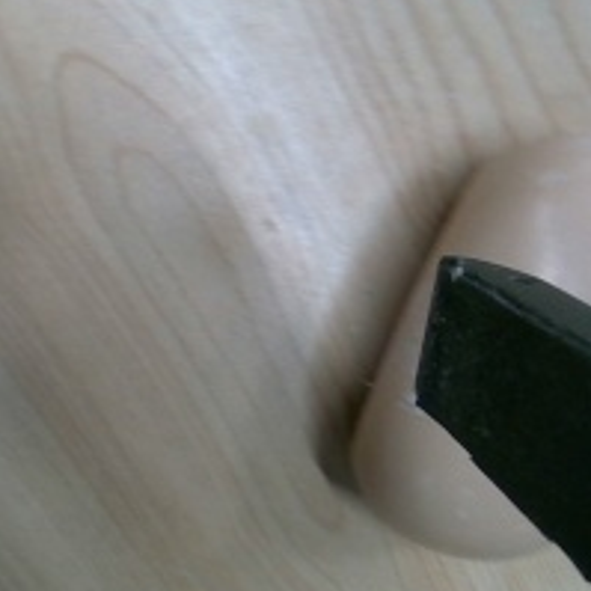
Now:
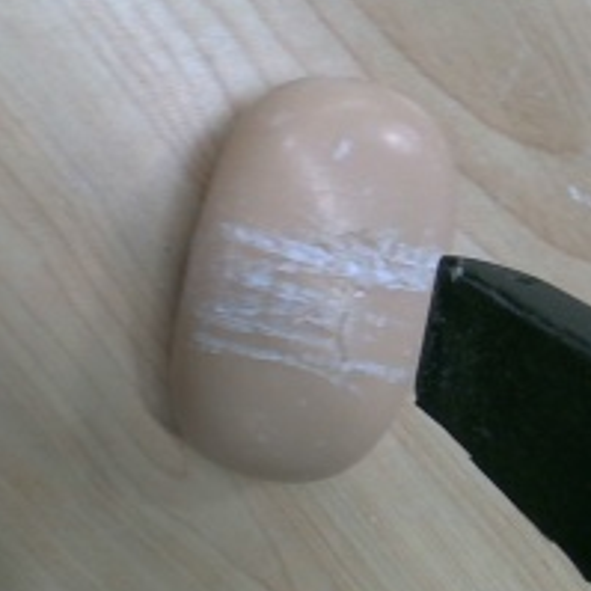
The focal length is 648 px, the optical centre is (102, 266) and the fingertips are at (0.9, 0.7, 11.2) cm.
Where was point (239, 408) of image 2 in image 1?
[411, 468]
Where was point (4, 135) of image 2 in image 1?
[221, 147]
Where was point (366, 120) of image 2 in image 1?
out of view
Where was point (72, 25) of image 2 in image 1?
[315, 37]
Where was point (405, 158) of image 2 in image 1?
out of view
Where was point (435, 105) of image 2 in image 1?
out of view
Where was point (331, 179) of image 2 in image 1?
[567, 240]
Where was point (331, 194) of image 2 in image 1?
[565, 256]
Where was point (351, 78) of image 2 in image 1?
out of view
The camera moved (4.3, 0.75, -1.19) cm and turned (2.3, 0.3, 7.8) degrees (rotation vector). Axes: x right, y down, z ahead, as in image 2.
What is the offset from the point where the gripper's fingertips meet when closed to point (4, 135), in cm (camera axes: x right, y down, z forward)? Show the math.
Same point in image 1: (221, 147)
Lens distortion: small
With the camera's turn undone = (221, 147) rotated by (-2.3, -0.3, -7.8) degrees = (201, 159)
Parallax in x = 201 - 4 = 197 px
Pixels from centre = 201 - 102 = 99 px
Depth = (focal length × move right - pixels from centre × move ahead) / parallax = (648 × 4.3 - 99 × (-1.19)) / 197 = (2786.4 - (-117.81)) / 197 = 2904.21 / 197 = 14.7 cm
Right of the camera = (x - centre x) × depth / focal length = (4 - 102) × 14.7 / 648 = -2.2 cm
Down from the camera = (y - centre y) × depth / focal length = (135 - 266) × 14.7 / 648 = -3.0 cm
From the fingertips = (right, down, depth) - fingertips = (-2.2, -3.0, 14.7) - (0.9, 0.7, 11.2) = (-3.1, -3.7, 3.5) cm
Would closing now pinch that exact spot? no
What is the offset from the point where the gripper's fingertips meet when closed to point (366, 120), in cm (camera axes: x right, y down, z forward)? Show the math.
Same point in image 1: out of view, so can't triangulate
Estimated depth ≈ 13.4 cm
Right of the camera = (x - centre x) × depth / focal length = (366 - 102) × 13.4 / 648 = 5.5 cm
Down from the camera = (y - centre y) × depth / focal length = (120 - 266) × 13.4 / 648 = -3.0 cm
From the fingertips = (right, down, depth) - fingertips = (5.5, -3.0, 13.4) - (0.9, 0.7, 11.2) = (4.6, -3.7, 2.2) cm
Would closing now pinch that exact spot? no
